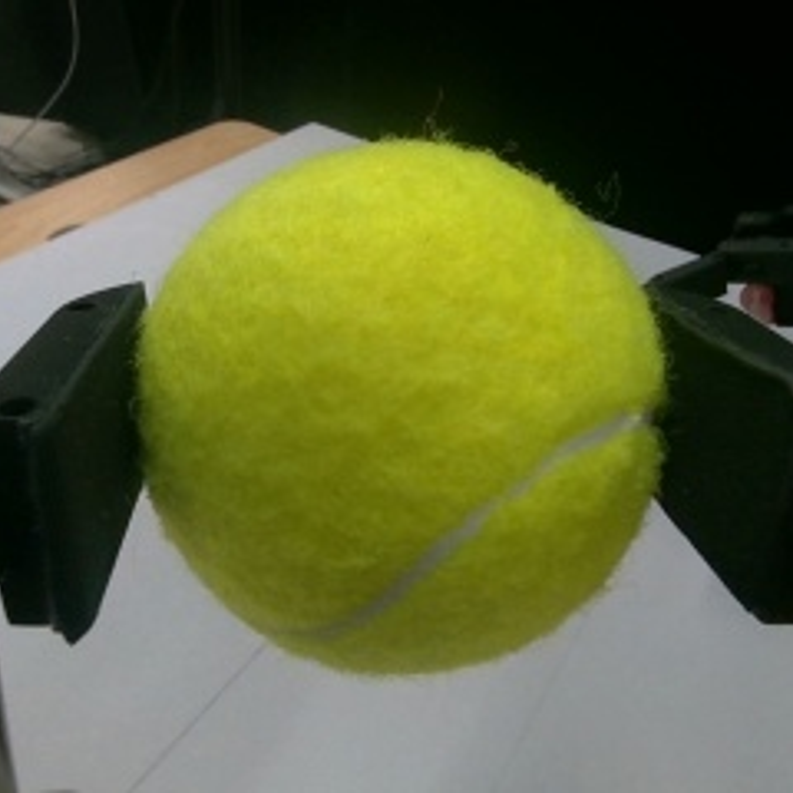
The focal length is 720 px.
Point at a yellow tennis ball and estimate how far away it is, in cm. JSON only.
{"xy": [404, 361], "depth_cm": 7.7}
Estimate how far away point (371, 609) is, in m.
0.084
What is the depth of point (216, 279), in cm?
8.7
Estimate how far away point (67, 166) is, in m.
2.080
